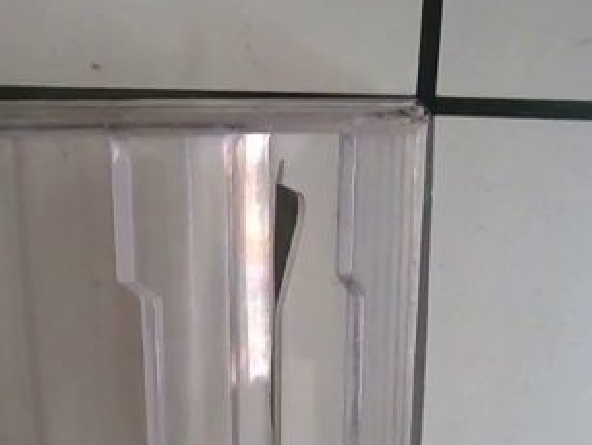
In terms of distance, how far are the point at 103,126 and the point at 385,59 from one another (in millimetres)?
59

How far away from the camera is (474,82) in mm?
156

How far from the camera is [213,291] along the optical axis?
0.162 meters

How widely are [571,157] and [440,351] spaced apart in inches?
1.89

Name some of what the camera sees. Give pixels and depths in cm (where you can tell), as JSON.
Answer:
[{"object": "thin credit card", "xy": [277, 374], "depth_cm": 16.1}, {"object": "clear plastic box", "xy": [31, 335]}]

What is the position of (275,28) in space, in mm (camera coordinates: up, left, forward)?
(38, 4, 156)

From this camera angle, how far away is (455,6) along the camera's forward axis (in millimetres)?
154

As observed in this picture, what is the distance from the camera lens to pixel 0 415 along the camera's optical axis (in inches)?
6.69

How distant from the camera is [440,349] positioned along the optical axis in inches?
6.48

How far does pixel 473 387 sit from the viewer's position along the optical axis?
0.166 m

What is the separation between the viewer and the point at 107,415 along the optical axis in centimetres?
16.8

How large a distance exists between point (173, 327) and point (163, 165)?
3.5cm

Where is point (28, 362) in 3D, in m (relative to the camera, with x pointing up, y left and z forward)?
(-0.032, 0.060, 0.167)

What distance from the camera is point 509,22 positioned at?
154 mm
